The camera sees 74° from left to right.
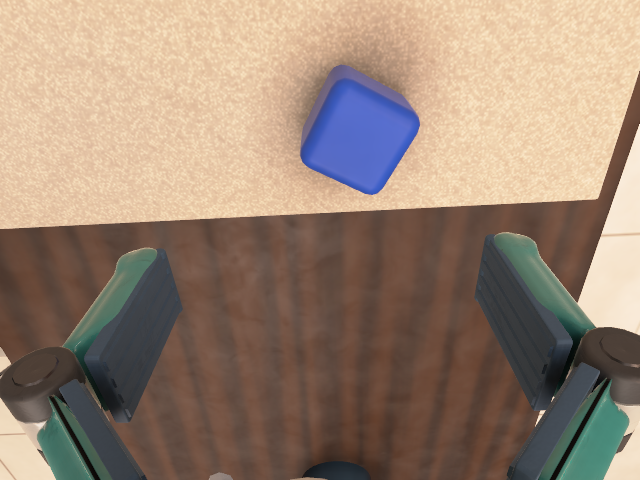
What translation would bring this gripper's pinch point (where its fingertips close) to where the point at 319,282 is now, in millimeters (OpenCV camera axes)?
(-2, 32, 287)

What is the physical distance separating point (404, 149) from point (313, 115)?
0.051m

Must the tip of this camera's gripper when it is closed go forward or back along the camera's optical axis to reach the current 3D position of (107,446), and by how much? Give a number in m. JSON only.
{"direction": "back", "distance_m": 0.060}

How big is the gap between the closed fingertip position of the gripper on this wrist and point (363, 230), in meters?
0.259

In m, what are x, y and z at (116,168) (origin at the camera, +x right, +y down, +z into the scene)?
(-0.130, -0.046, 0.273)

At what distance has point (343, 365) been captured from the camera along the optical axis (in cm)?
48.6

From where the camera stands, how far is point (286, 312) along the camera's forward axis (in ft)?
1.455

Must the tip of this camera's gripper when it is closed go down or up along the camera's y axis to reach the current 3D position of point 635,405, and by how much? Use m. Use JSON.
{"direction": "down", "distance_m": 0.023}

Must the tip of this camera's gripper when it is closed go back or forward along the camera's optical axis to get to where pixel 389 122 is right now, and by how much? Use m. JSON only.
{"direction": "forward", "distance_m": 0.072}

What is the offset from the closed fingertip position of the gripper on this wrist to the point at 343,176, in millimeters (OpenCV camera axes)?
(11, -43, 87)

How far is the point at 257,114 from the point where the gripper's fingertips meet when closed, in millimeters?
151

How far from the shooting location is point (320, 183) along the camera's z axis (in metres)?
0.279

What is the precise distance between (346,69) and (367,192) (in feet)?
0.213

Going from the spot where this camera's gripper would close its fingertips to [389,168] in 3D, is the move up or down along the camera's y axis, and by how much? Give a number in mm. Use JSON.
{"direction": "up", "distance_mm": 47}

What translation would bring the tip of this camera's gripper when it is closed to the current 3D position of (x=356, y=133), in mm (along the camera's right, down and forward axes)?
(16, -63, 74)

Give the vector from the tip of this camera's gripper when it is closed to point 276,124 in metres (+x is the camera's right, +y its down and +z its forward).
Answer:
(-0.028, -0.080, 0.122)

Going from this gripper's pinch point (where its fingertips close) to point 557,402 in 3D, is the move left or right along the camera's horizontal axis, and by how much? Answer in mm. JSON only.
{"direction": "right", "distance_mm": 42}

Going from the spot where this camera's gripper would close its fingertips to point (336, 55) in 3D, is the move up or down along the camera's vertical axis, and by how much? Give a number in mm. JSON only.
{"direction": "up", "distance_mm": 113}

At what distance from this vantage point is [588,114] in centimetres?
25.6

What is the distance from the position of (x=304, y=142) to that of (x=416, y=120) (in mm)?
57
